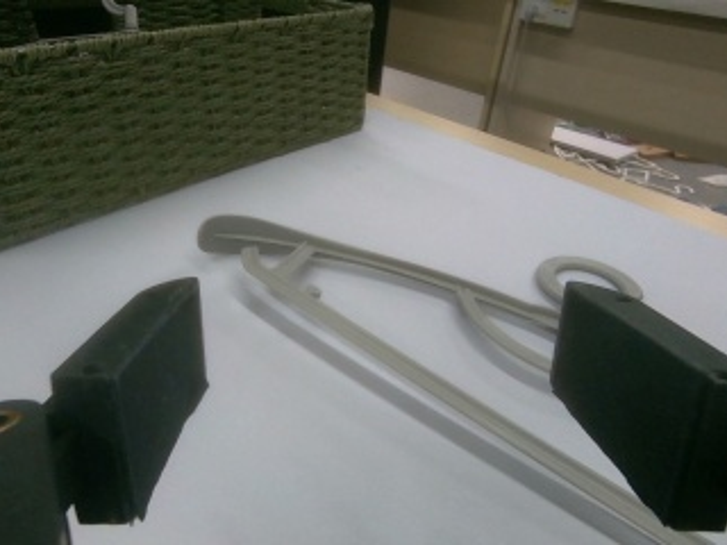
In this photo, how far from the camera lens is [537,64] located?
1.651 meters

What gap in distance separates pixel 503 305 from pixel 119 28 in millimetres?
492

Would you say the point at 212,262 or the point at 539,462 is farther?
the point at 212,262

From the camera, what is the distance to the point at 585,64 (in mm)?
1564

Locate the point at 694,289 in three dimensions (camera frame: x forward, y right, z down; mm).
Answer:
(342, 220, 11)

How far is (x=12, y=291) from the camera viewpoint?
28.3cm

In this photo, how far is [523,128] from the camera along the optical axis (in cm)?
203.6

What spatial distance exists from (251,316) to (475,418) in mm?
135

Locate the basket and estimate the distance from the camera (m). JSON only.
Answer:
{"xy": [135, 103], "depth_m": 0.339}

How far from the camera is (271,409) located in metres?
0.233

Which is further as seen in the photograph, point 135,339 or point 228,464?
point 228,464

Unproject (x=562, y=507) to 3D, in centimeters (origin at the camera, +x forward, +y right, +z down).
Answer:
(20.7, 8.2, 9.7)

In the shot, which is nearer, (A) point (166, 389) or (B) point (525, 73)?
(A) point (166, 389)

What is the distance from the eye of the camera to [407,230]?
0.376m

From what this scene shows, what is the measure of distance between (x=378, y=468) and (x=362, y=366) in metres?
0.059

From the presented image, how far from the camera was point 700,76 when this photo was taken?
4.594 ft

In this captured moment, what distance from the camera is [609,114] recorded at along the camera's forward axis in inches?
62.64

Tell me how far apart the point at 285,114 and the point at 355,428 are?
314 millimetres
